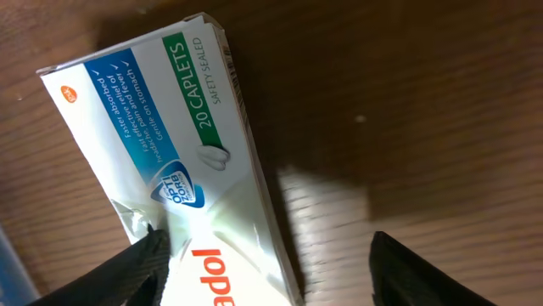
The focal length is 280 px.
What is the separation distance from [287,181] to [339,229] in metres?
0.029

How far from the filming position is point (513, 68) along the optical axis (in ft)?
0.277

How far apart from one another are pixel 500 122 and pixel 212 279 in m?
0.114

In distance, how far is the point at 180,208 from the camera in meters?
0.094

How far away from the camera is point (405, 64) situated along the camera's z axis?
0.087 meters

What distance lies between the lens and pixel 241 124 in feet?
0.271

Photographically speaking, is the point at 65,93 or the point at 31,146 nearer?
the point at 65,93

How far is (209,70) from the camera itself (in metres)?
0.077

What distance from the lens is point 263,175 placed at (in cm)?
10.4

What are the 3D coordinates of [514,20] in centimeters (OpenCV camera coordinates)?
(7.2, -3.8, 8.0)

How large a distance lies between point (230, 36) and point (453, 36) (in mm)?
69

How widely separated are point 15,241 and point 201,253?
0.325 feet

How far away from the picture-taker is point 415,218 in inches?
4.10

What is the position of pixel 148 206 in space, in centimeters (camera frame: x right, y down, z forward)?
(-4.2, 1.9, 9.6)

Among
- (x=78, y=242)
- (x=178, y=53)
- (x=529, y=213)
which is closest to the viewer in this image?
(x=178, y=53)

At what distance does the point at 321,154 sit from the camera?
0.100 m

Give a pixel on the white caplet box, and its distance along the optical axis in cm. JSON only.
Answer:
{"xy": [170, 145], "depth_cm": 8.6}

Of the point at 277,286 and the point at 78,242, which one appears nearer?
the point at 277,286
